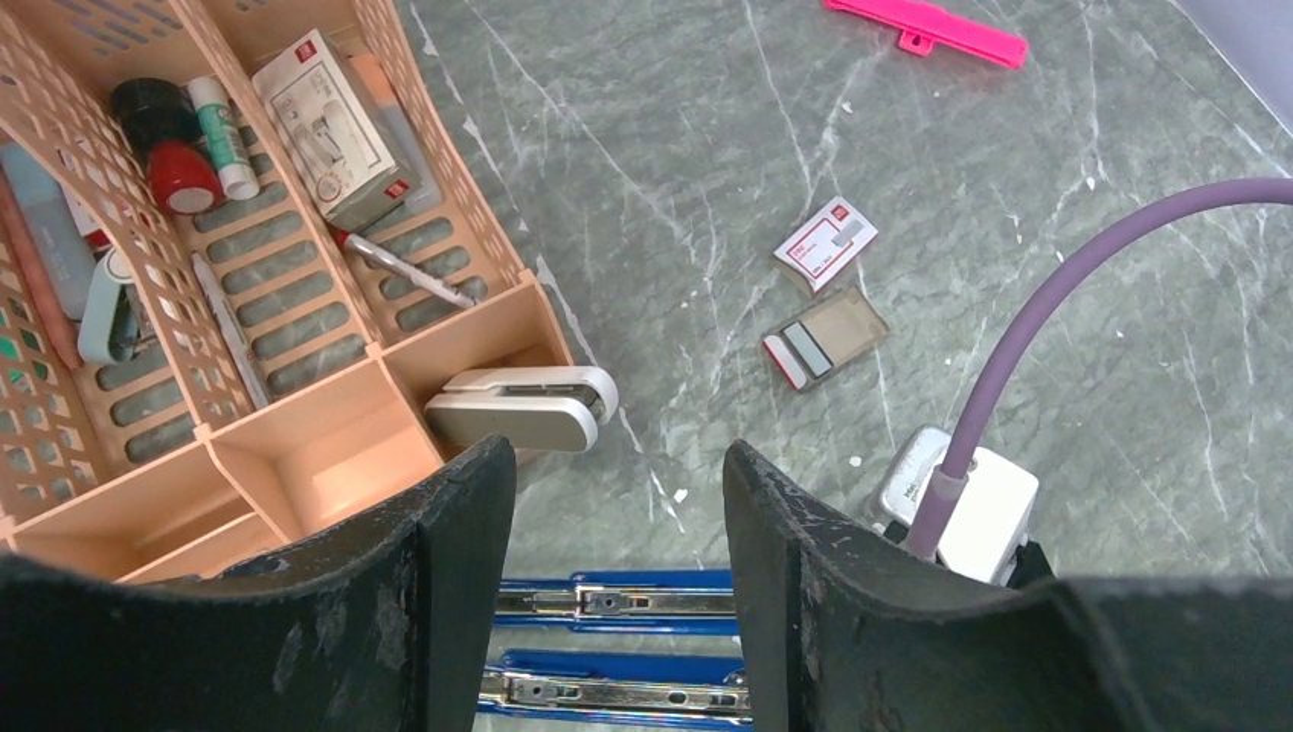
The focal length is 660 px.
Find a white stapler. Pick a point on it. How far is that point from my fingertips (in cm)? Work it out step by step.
Where the fingertips would meet: pixel (617, 447), depth ≈ 14.9 cm
White stapler: pixel (545, 404), depth ≈ 31.6 cm
Forward = object depth - fingertip depth = 31.6 - 14.9 = 16.7 cm
Right of the fingertips ≈ -4.2 cm
Down from the fingertips ≈ -0.1 cm
Distance = √(forward² + right² + down²) = √(16.7² + (-4.2)² + (-0.1)²) = 17.2 cm
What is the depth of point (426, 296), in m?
0.405
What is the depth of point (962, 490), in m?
0.220
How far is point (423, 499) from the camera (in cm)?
10.1
